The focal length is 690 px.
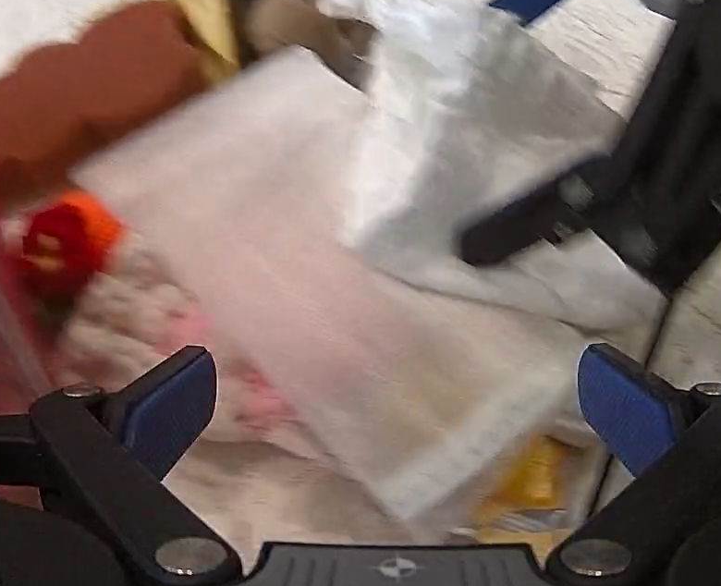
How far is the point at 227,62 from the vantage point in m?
0.272

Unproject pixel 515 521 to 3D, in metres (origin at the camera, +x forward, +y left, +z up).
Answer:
(0.202, -0.046, -0.071)

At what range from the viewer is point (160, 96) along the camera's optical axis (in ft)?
0.847

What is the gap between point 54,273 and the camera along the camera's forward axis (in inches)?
8.86

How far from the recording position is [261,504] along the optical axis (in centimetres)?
20.7

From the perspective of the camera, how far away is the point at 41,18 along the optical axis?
0.383 m

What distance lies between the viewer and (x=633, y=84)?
359mm

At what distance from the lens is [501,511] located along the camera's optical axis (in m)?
0.202

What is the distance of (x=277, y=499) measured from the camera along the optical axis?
0.682 ft

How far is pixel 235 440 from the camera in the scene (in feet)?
0.696

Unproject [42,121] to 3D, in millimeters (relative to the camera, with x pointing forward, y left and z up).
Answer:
(259, 132, 67)

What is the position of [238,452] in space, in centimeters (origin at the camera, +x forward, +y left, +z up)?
(21.6, 3.9, -5.1)
